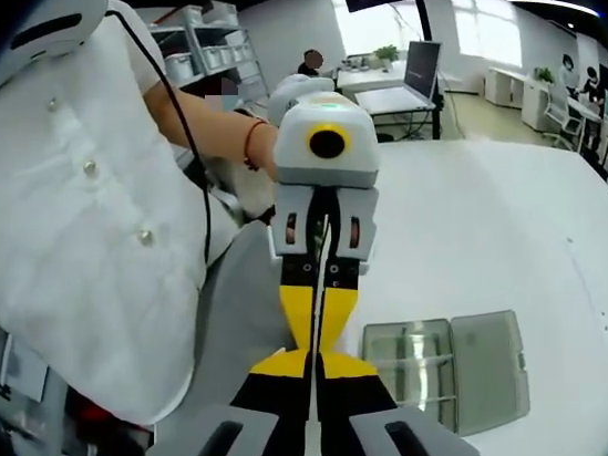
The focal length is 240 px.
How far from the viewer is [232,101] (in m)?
2.250

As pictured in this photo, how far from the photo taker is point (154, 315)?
16.8 cm

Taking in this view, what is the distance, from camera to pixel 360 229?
16.0cm

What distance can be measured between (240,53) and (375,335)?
320.4cm

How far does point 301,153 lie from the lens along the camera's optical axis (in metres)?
0.152

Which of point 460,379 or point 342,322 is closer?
point 342,322

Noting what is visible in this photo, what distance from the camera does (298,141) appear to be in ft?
0.475

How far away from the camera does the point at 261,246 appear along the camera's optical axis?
0.338 meters

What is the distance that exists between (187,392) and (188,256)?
15.0 cm

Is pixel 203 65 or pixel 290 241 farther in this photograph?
pixel 203 65

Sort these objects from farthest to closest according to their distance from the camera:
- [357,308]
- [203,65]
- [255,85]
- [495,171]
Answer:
[255,85] → [203,65] → [495,171] → [357,308]

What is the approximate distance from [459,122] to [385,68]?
1.201m

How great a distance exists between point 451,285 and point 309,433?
0.311 m

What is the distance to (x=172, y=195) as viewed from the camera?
21.6 cm

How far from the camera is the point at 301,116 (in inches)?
5.26

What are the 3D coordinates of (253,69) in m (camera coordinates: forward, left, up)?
(2.732, 0.743, 2.280)

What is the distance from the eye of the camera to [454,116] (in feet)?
8.365

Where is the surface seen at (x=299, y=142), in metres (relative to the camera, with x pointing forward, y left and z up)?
(0.145, 0.003, 0.056)

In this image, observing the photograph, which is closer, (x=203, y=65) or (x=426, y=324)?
(x=426, y=324)

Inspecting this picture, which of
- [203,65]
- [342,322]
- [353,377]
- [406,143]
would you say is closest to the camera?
[353,377]

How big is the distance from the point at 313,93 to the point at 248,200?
0.920m

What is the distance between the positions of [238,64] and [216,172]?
2.124 m

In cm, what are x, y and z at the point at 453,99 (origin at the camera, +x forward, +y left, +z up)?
(317.5, -268.2, 244.9)
